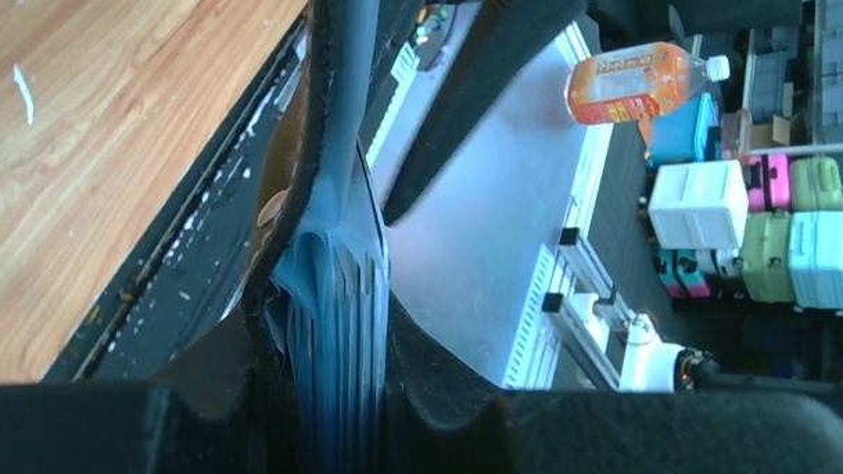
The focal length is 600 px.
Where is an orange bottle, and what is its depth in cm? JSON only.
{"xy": [635, 82], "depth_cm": 82.4}
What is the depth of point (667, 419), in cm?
3.3
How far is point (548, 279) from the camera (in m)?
0.826
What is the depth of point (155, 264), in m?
0.403
